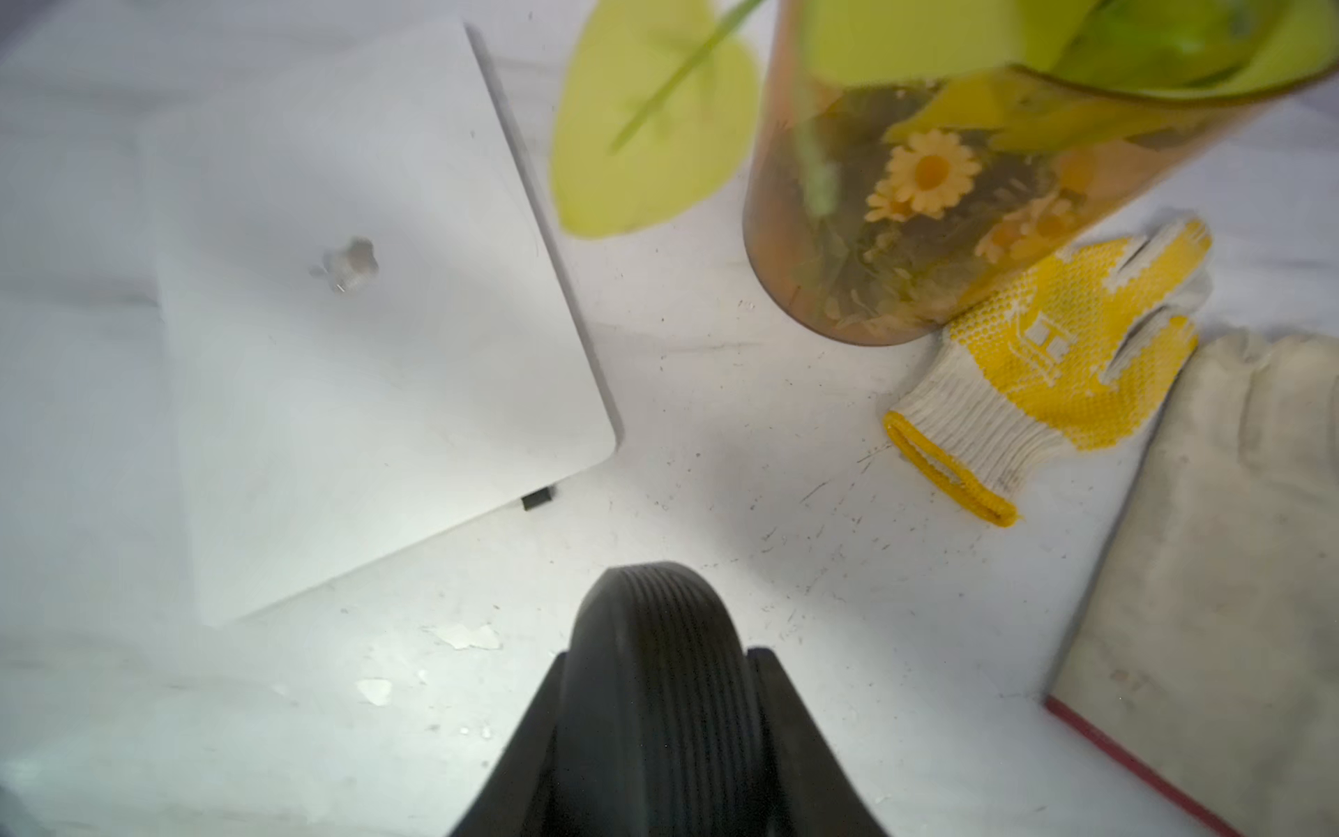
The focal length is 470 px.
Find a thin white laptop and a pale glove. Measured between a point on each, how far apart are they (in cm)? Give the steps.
Thin white laptop: pixel (383, 381), depth ≈ 25.3 cm
Pale glove: pixel (1057, 364), depth ≈ 25.9 cm
Offset in the image plane ≈ 36.9 cm
Depth offset = 25.9 − 25.3 = 0.6 cm
Distance = √(offset in the image plane² + depth offset²) = √(36.9² + 0.6²) = 36.9 cm
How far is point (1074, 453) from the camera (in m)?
0.241
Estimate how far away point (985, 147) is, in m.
0.136
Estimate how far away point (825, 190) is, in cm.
19.0
